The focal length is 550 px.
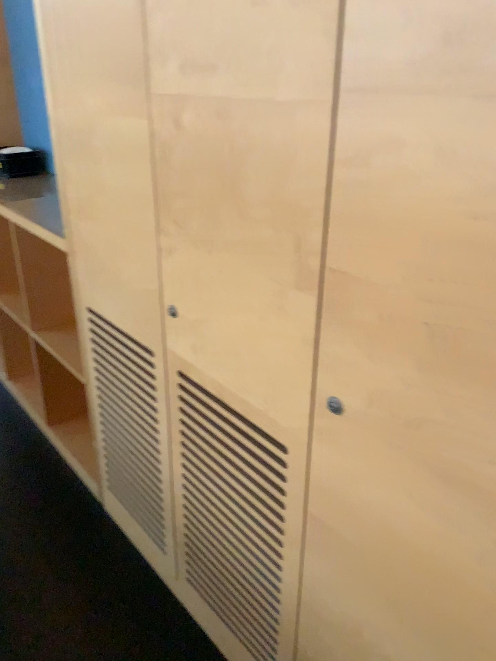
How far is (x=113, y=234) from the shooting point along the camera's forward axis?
1512mm

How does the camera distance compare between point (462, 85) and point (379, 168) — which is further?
point (379, 168)

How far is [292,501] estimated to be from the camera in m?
1.17

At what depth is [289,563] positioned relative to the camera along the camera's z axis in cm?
124

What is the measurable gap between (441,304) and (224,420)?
0.70m

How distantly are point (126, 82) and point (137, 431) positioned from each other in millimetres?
1038

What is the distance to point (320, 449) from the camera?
3.32 feet

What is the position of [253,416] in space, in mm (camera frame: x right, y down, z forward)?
(13, 193, 1146)

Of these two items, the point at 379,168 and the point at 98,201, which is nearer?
the point at 379,168

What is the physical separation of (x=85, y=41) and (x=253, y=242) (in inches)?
29.9

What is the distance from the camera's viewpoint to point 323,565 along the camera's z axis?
44.0 inches

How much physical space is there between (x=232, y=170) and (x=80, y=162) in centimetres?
74

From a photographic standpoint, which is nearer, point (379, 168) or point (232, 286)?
point (379, 168)

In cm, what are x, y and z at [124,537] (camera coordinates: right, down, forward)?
(-45, 78, 201)

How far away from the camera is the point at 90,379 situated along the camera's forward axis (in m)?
1.96

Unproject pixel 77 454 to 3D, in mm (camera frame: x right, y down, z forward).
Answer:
(-739, 572, 2395)

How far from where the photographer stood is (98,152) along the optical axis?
1461 mm

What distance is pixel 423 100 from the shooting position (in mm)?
685

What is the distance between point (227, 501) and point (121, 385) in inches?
22.4

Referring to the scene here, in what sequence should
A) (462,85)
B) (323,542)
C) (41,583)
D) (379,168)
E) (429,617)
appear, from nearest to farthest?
(462,85)
(379,168)
(429,617)
(323,542)
(41,583)

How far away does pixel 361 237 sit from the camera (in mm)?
815

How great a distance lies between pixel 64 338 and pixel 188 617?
1239mm

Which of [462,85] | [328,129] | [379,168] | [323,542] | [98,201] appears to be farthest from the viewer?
[98,201]
